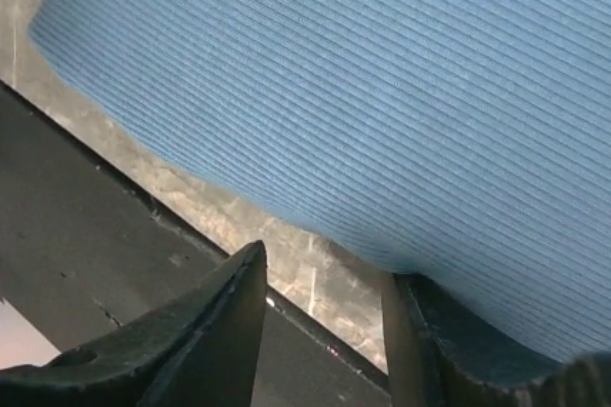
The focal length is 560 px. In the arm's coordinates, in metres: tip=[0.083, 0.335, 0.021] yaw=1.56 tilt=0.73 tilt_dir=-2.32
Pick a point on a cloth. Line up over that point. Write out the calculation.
Cloth: at (488, 66)
Where the gripper would land: (346, 240)
Error right in the image: about 0.038 m
Error up in the image: about 0.053 m
Image right, in the arm's axes = (cos(yaw), sin(yaw)) = (cos(1.56), sin(1.56)) = (0.011, 1.000)
Image up, in the arm's axes = (-sin(yaw), cos(yaw)) = (-1.000, 0.011)
Move = error right * image right + error up * image up = 0.038 * (0.011, 1.000) + 0.053 * (-1.000, 0.011) = (-0.053, 0.039) m
Goal = tip + move = (0.083, 0.335) + (-0.053, 0.039) = (0.030, 0.374) m
Distance to move = sqrt((-0.053)^2 + 0.039^2) = 0.066 m
Already lined up (within 0.02 m)? 0.066 >= 0.02, so no
